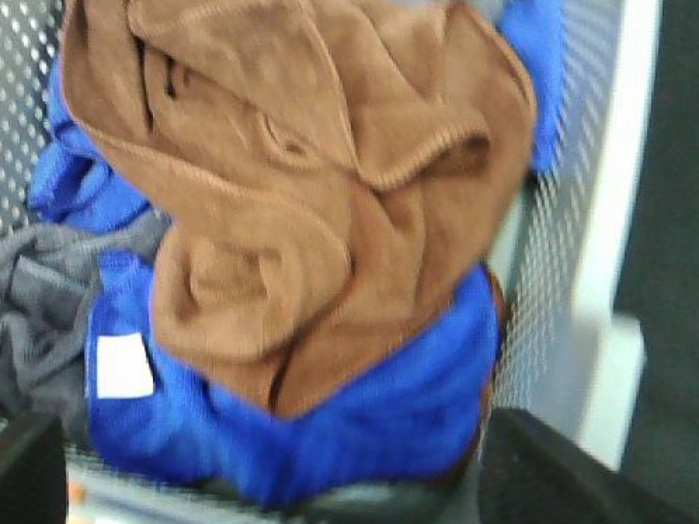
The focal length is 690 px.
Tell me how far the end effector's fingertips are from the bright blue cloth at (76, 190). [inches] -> 11.2
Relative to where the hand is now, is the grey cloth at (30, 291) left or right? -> left
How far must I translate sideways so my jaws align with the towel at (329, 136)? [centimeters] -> right by 2.7
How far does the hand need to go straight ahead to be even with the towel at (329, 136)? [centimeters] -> 19.5
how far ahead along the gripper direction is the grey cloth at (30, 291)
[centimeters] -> 21.4
